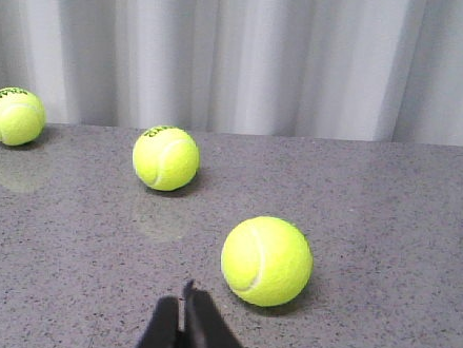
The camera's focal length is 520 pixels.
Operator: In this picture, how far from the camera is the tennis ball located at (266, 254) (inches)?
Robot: 14.4 inches
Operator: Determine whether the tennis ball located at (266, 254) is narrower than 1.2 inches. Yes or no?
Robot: no
